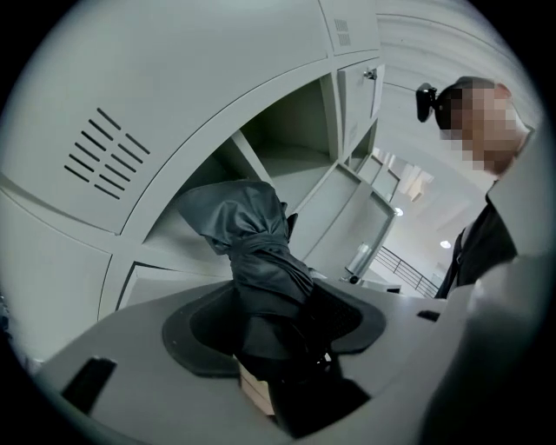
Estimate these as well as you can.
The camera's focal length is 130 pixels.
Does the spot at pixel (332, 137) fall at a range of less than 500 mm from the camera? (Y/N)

Y

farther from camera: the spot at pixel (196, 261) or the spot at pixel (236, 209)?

the spot at pixel (196, 261)

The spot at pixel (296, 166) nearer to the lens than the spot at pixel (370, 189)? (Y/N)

N

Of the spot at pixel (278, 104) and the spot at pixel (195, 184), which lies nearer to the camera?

the spot at pixel (278, 104)

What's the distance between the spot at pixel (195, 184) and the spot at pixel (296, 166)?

396 mm

